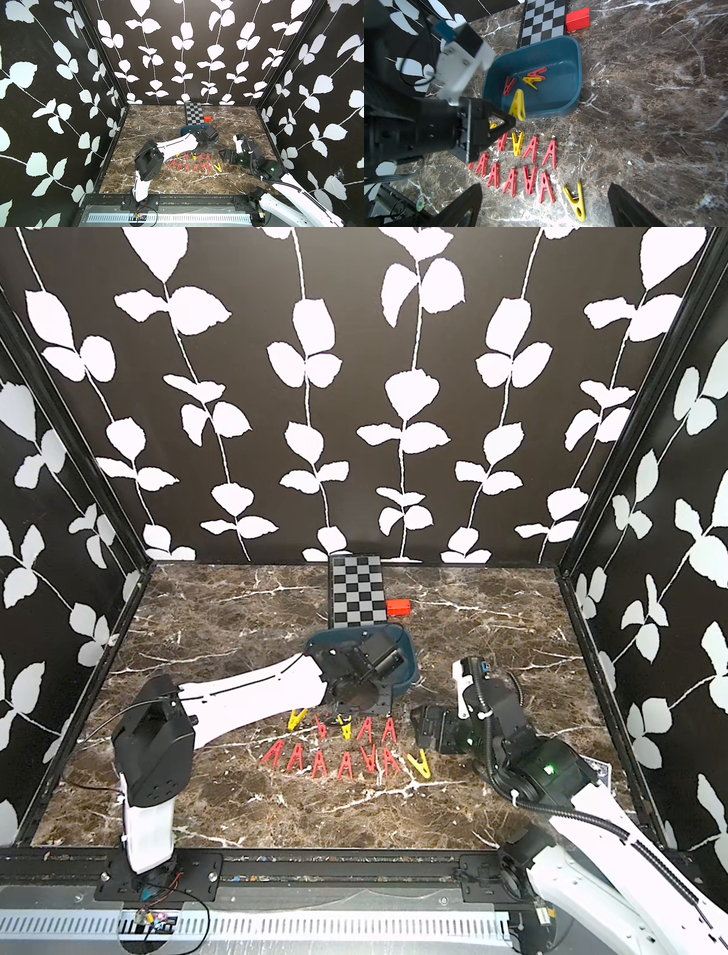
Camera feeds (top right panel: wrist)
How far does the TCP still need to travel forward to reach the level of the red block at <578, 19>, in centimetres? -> 33.0 centimetres
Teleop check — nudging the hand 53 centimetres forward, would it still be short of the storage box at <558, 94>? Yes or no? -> no
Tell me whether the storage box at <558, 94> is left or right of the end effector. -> right
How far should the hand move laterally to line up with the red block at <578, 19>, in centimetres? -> right: 8.4 centimetres
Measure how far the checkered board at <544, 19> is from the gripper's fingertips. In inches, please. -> 16.3 inches
